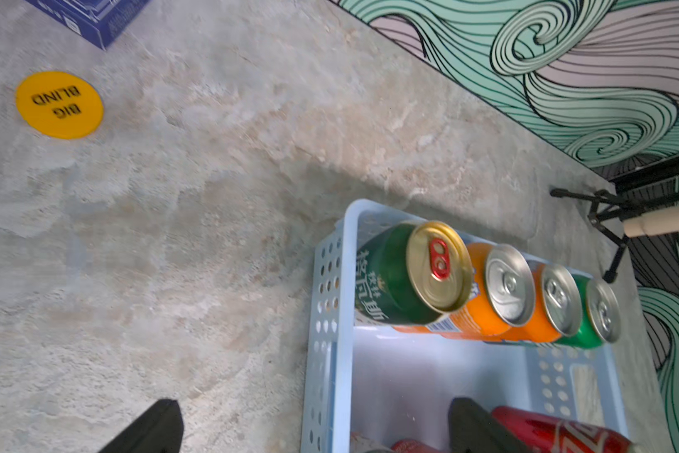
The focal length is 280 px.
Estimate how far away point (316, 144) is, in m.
0.297
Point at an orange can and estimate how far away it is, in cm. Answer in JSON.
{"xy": [555, 321], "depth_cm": 21.8}
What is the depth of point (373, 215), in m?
0.204
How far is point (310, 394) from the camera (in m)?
0.221
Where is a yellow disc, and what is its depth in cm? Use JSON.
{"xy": [60, 104], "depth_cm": 20.2}
